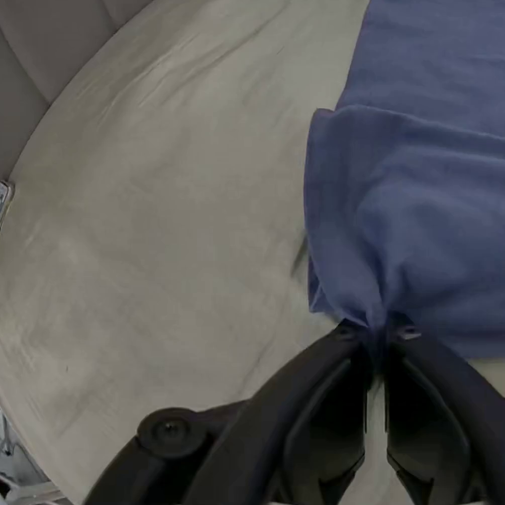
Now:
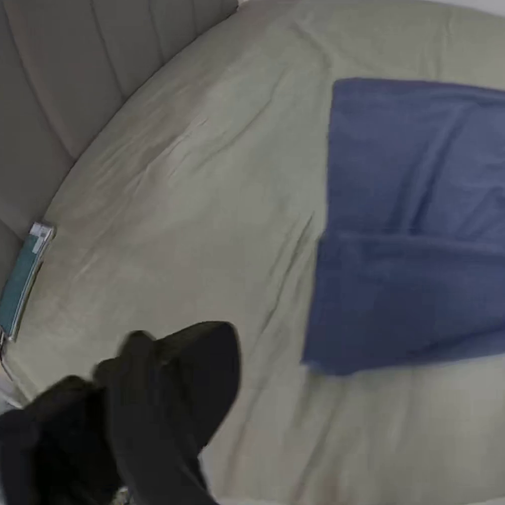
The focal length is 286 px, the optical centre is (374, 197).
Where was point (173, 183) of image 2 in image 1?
[138, 115]
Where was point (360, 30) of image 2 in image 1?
out of view
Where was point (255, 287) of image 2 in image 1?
[228, 284]
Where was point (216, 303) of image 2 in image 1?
[167, 307]
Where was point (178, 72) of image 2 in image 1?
out of view
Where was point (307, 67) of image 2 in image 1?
out of view
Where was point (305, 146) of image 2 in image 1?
[331, 55]
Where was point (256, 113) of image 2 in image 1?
[264, 20]
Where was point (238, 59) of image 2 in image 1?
out of view
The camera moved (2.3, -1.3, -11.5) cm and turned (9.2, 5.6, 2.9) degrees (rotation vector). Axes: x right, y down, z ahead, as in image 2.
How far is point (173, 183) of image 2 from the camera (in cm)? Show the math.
In image 1: (138, 115)
Lens distortion: too large to triangulate
Depth by eye: about 27.5 cm
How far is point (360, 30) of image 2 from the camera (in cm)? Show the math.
In image 1: out of view, so can't triangulate
Depth by eye: about 56.7 cm
